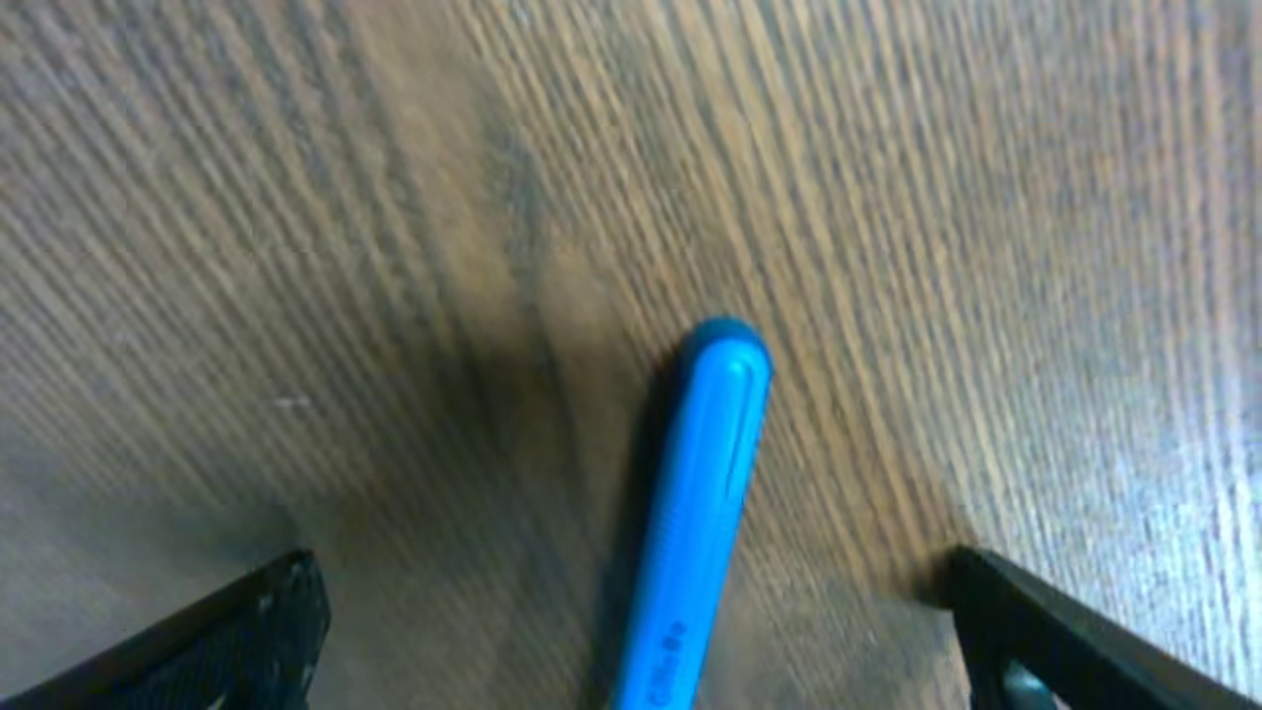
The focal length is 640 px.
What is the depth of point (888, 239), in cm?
7.8
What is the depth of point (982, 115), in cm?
7.2
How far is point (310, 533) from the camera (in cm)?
10.1
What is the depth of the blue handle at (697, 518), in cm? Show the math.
Physical span ≈ 1.3 cm
Edges: (644, 507), (739, 528)
Span in pixels = √((739 − 644)² + (528 − 507)²) = 97 px
Distance = focal length × physical span / span in pixels = 640 × 1.3 / 97 = 8.6 cm
